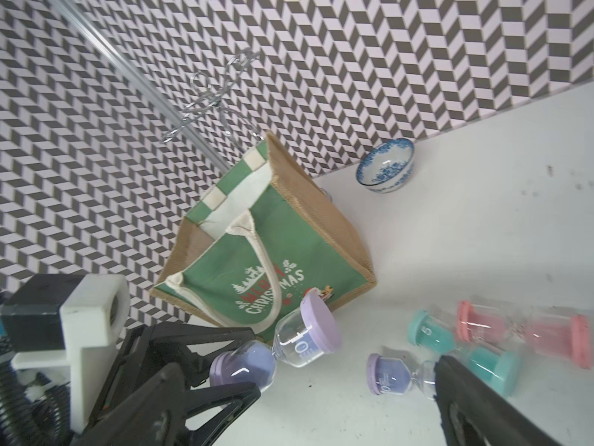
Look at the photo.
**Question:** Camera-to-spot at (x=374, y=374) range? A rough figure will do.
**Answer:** 28 centimeters, roughly.

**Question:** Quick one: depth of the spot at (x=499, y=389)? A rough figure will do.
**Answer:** The depth is 22 centimeters.

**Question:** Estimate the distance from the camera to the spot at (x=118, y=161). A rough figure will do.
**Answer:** Depth: 69 centimeters.

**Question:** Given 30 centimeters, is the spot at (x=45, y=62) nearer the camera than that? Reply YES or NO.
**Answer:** NO.

